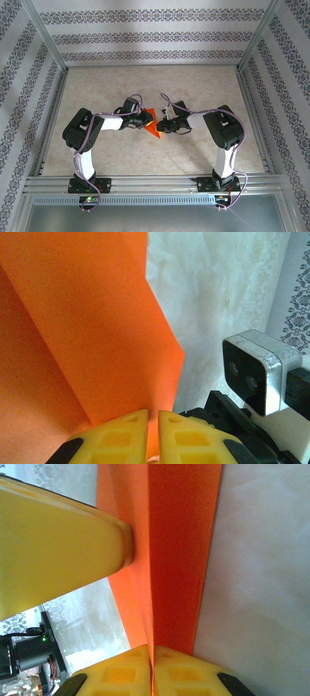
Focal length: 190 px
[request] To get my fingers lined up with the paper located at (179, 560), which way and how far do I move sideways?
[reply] Probably 0.9 cm right.
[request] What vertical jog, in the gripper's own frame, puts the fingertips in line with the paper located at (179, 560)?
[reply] It's 4.8 cm up.
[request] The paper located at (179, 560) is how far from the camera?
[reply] I'd estimate 7.3 cm.
